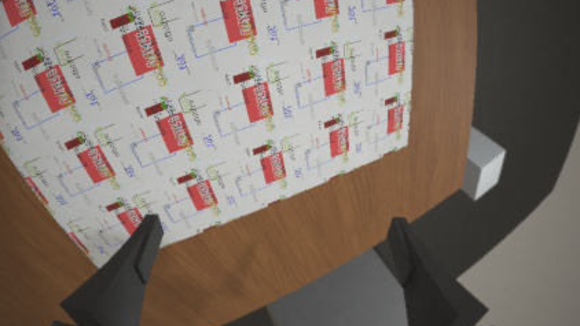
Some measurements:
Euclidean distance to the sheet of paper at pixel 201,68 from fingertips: 108 mm
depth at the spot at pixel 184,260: 263 mm
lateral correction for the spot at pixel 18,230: left
